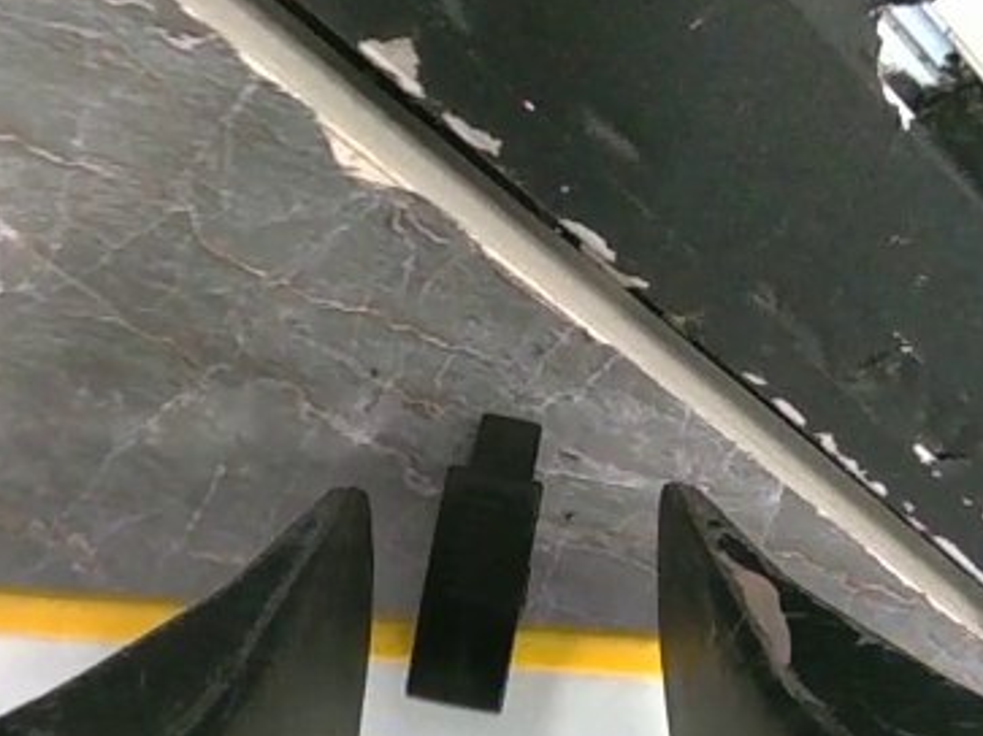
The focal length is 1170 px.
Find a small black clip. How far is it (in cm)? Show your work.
Pixel: (472, 607)
Endpoints: (453, 703), (510, 417)
Span in the image = sqrt((510 - 453)^2 + (703 - 417)^2) = 292 px
True span: about 4.0 cm
Distance = focal length * true span / span in the image = 1170 * 4.0 / 292 = 16.0 cm
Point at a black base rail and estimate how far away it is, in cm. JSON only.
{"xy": [773, 171], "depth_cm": 14.4}
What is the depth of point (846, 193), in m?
0.145
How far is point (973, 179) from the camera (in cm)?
14.4
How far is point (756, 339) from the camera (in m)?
0.160
